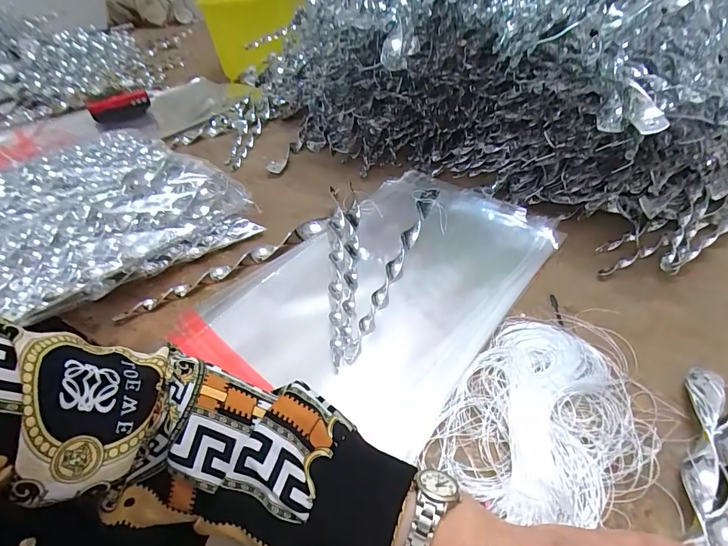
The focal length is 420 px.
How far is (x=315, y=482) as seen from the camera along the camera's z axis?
0.814 feet

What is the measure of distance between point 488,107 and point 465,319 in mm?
346

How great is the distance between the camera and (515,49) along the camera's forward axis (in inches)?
21.15

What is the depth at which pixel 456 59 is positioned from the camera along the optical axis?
619 millimetres

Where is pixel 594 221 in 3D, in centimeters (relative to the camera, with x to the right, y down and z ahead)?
(29.6, -6.7, 53.6)

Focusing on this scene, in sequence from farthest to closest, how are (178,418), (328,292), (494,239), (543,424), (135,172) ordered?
1. (135,172)
2. (494,239)
3. (328,292)
4. (543,424)
5. (178,418)

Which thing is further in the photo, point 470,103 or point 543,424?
point 470,103

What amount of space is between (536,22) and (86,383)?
59.3cm

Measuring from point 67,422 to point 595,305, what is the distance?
0.45 meters

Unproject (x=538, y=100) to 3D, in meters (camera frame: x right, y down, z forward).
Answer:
(0.234, -0.231, 0.559)

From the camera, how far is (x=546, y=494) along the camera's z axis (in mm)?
283

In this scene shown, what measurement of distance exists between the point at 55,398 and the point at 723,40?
0.60 meters

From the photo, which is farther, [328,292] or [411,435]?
[328,292]

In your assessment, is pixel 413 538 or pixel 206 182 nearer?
pixel 413 538

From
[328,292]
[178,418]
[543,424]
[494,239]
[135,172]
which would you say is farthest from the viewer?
[135,172]

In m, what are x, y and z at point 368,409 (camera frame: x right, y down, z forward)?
(0.003, 0.116, 0.353)

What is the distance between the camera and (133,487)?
0.27m

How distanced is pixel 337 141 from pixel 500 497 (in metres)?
0.56

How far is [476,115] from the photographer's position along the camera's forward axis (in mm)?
599

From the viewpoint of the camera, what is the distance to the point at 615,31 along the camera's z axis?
0.45 meters

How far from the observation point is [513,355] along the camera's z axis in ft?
1.24

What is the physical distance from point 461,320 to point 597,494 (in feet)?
0.59

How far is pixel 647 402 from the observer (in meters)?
0.34
